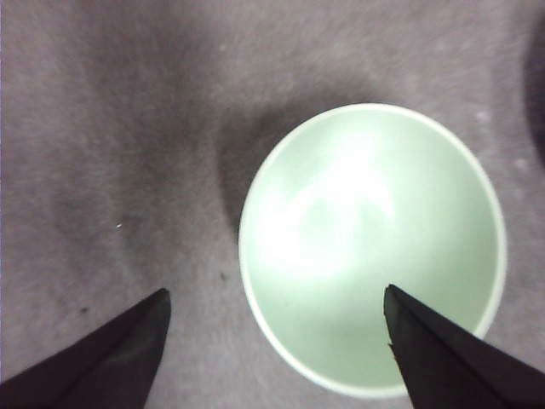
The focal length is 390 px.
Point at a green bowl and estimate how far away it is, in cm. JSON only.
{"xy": [370, 199], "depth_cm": 23.7}
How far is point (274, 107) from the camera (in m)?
0.24
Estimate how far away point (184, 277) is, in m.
0.22
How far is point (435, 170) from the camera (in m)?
0.21
